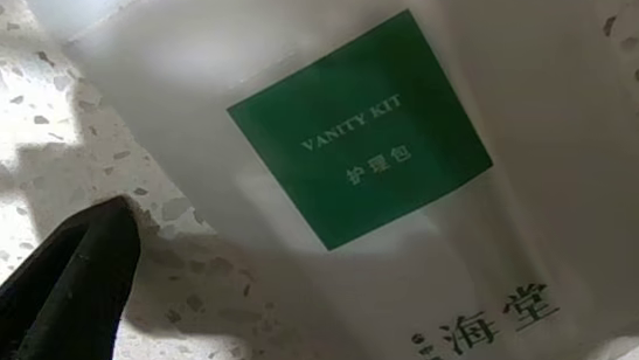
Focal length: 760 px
**Question:** Does the green label at pixel (360, 129) measure wider than 10 millimetres across? (yes/no)
**Answer:** yes

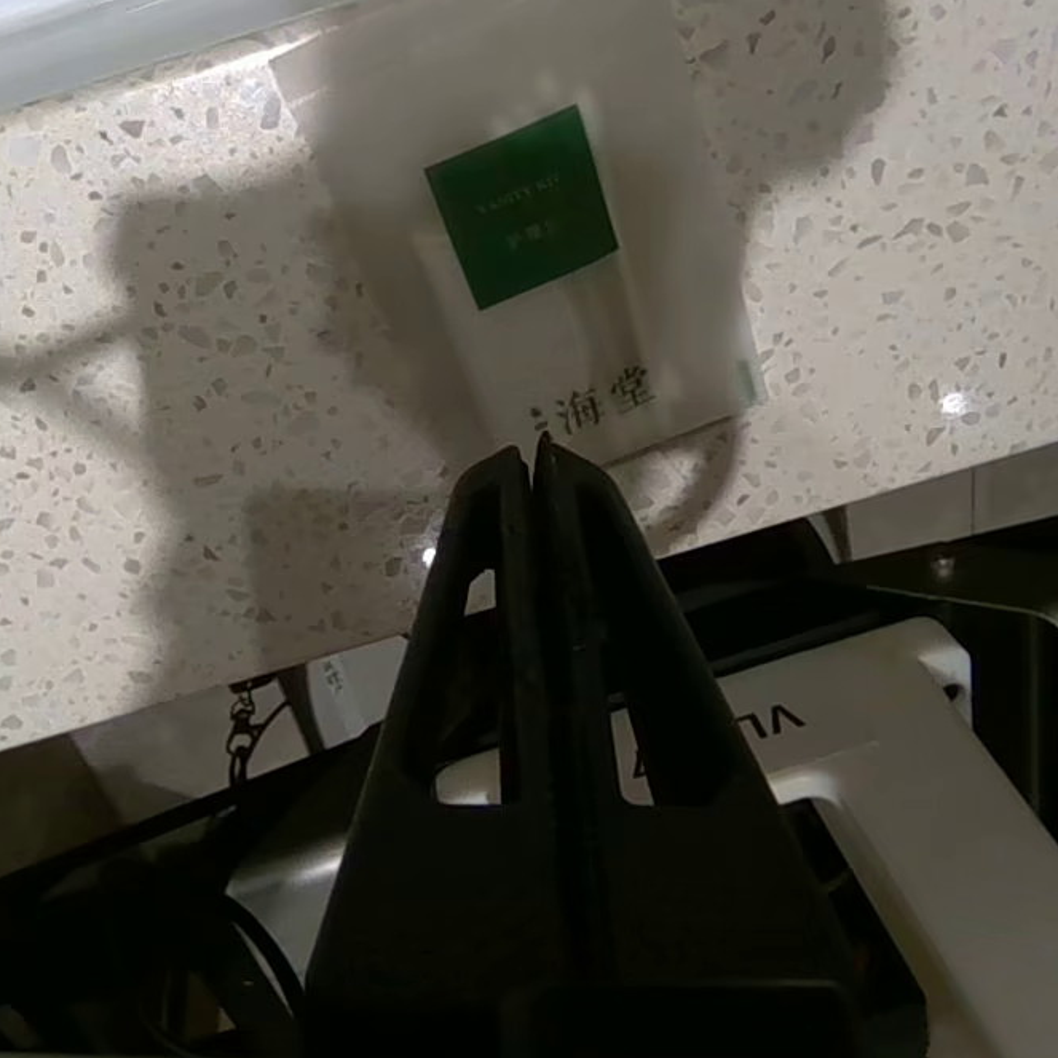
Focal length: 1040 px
**Question:** Does the flat whitish sachet at pixel (541, 251) measure wider than 59 millimetres across? (yes/no)
**Answer:** no

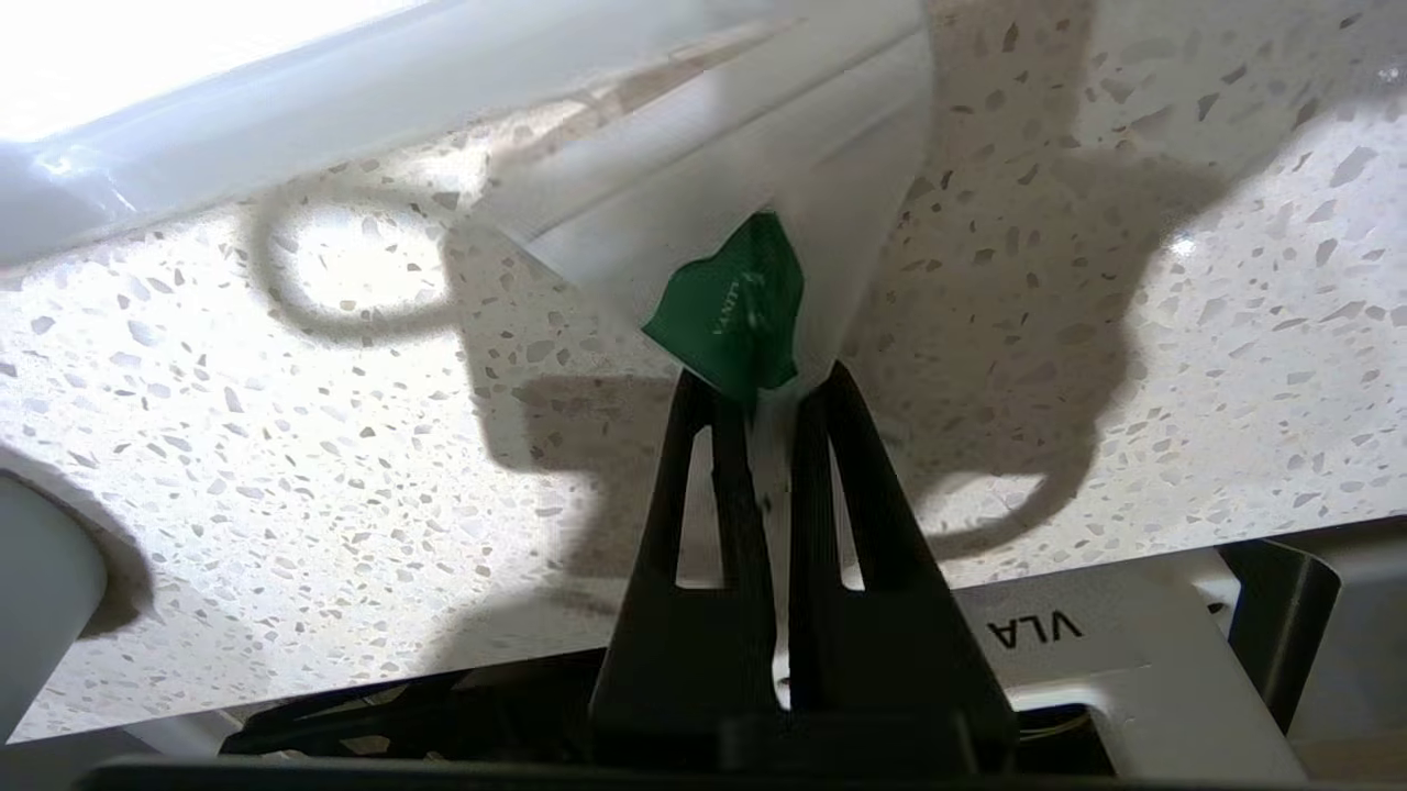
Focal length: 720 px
**Question:** Does the crumpled green label at pixel (731, 307) measure wider than 10 millimetres across? (yes/no)
**Answer:** yes

